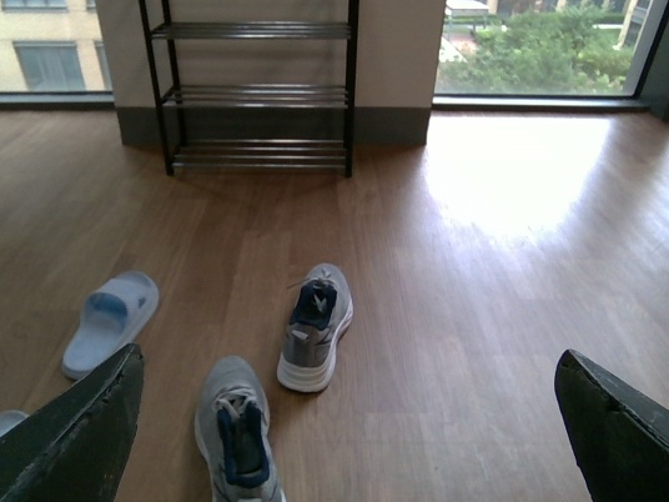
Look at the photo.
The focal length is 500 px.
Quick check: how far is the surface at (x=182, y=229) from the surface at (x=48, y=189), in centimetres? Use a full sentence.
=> The surface at (x=182, y=229) and the surface at (x=48, y=189) are 42 cm apart.
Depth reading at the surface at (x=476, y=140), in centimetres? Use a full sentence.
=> From the look of it, the surface at (x=476, y=140) is 156 cm from the camera.
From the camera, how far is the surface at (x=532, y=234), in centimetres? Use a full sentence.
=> The picture puts the surface at (x=532, y=234) at a depth of 111 cm.
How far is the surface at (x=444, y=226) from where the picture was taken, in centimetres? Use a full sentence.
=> The surface at (x=444, y=226) has a depth from the camera of 112 cm.
